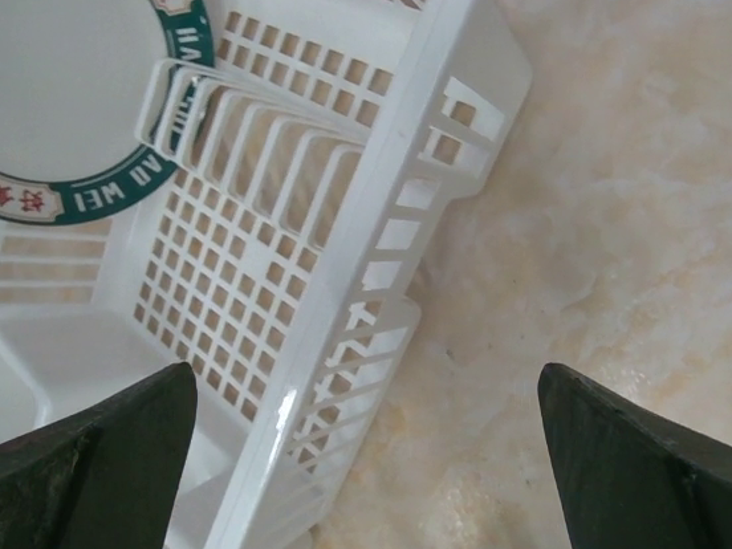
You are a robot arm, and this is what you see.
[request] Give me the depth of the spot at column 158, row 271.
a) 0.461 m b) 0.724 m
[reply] a) 0.461 m
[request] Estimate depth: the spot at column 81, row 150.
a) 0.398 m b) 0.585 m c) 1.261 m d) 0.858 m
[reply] a) 0.398 m
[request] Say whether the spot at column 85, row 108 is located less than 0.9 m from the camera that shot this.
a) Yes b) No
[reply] a) Yes
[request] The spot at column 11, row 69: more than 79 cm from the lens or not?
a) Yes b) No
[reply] b) No
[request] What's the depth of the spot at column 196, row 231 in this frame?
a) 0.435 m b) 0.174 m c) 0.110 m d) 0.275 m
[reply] a) 0.435 m
